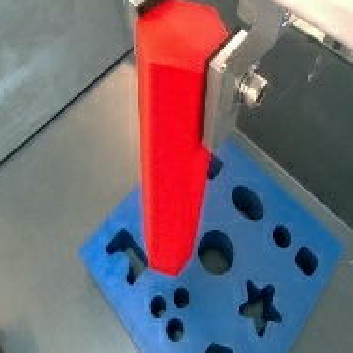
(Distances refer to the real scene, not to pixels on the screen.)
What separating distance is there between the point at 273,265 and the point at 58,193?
0.316 m

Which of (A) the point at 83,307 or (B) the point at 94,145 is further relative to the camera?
(B) the point at 94,145

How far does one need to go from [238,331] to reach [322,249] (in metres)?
0.127

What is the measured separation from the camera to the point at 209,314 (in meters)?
0.323

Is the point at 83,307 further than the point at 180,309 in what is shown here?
Yes

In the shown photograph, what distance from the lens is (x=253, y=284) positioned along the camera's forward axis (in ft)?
1.111

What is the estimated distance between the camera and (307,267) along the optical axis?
0.364 metres

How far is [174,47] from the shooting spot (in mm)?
111

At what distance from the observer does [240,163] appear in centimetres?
40.0

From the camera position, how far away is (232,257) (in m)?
0.357

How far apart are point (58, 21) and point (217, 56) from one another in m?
0.479

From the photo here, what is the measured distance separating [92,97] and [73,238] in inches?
8.04

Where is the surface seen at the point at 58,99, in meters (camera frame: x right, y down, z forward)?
(-0.208, -0.102, 0.505)

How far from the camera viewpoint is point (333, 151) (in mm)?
388

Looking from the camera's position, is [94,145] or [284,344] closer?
[284,344]

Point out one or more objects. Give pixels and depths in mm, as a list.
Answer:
- bar (174,150): 132 mm

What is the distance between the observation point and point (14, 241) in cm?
41.3

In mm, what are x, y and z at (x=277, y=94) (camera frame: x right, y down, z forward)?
(143, -88, 413)
